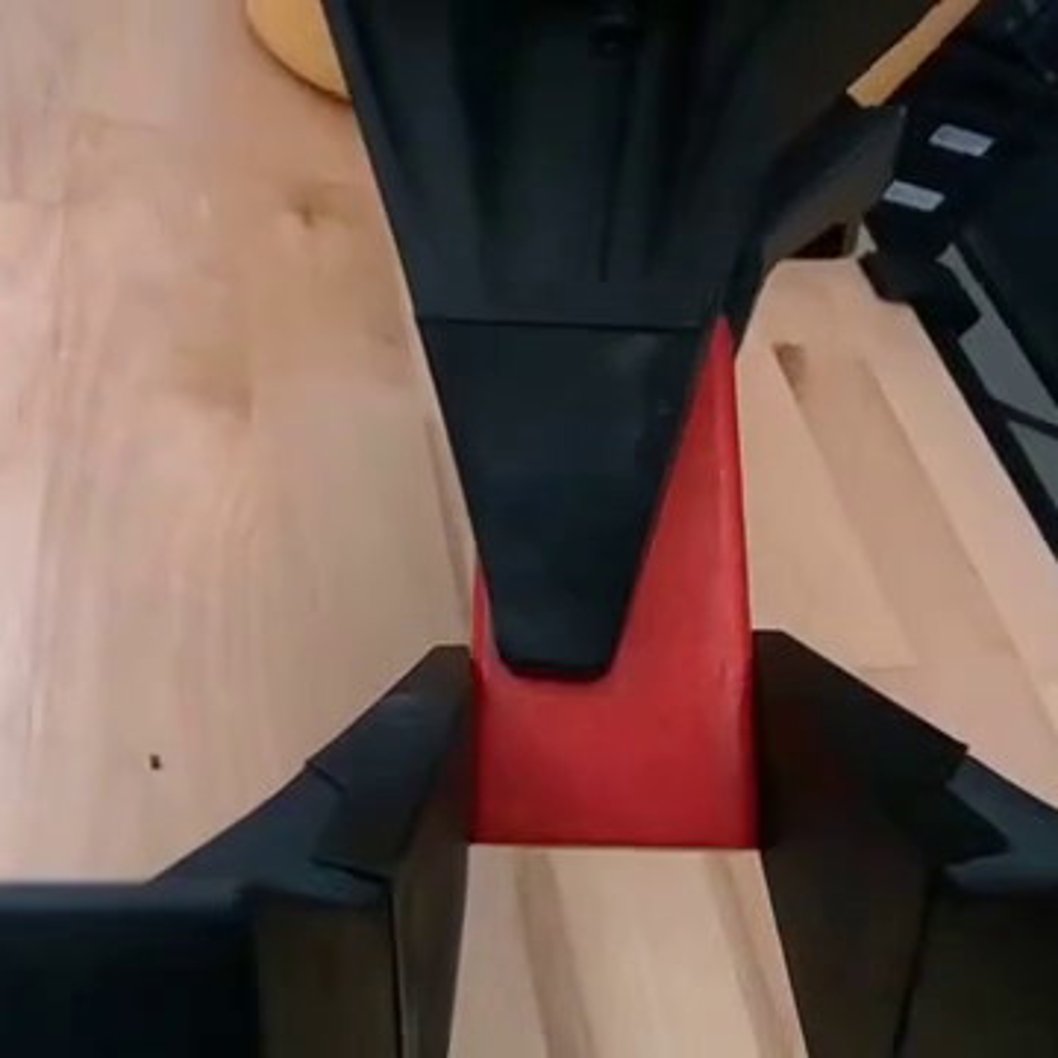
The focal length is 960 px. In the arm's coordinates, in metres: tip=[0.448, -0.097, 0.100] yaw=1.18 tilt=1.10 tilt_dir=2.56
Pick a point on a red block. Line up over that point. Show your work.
Red block: at (615, 759)
Going straight down, the gripper lands at: (589, 706)
Offset right in the image ≈ -0.002 m
Offset up in the image ≈ -0.013 m
Image right, in the arm's axes = (cos(yaw), sin(yaw)) = (cos(1.18), sin(1.18)) = (0.381, 0.925)
Image up, in the arm's axes = (-sin(yaw), cos(yaw)) = (-0.925, 0.381)
Move = offset right * image right + offset up * image up = -0.002 * (0.381, 0.925) + (-0.013) * (-0.925, 0.381) = (0.011, -0.007) m
New position = tip + move = (0.448, -0.097) + (0.011, -0.007) = (0.459, -0.104) m
Length of the move = sqrt(0.011^2 + (-0.007)^2) = 0.013 m
Lined up before the move (within 0.02 m)? 0.013 < 0.02, so yes
